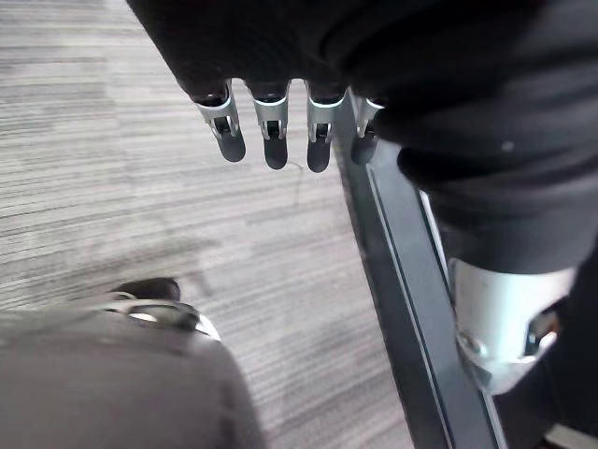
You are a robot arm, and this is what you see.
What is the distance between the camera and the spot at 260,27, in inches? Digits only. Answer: 2.6
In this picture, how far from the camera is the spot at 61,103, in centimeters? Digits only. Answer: 53.8
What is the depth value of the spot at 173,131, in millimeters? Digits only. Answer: 597
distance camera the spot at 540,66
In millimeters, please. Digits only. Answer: 44
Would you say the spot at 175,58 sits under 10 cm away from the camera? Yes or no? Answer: Yes.
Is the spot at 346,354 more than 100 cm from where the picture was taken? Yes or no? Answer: No.
